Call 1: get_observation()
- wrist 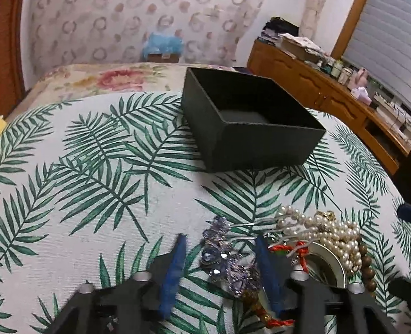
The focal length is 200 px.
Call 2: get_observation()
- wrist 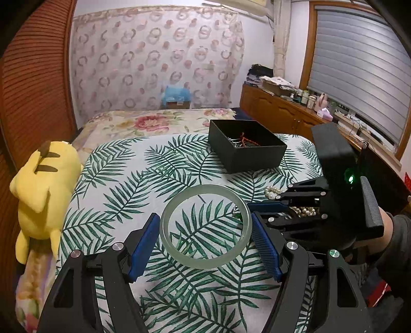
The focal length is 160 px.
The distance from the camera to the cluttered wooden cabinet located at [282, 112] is 150.2 centimeters.
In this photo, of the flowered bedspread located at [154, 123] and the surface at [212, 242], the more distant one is the flowered bedspread located at [154, 123].
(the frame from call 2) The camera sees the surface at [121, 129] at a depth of 99.1 centimeters.
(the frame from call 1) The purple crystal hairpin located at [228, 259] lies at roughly 12.3 centimeters from the camera.
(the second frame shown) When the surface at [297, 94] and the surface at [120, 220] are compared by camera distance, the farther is the surface at [297, 94].
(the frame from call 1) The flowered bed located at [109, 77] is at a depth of 93.9 centimeters.
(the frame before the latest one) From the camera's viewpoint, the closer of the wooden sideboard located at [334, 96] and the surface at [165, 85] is the surface at [165, 85].
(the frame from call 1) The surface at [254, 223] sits 15.4 centimeters from the camera.
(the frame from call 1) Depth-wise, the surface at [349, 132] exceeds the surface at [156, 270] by 28.3 centimeters.
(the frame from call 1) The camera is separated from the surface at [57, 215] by 12.1 centimeters.
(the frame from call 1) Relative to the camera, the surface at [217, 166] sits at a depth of 17.8 centimeters.
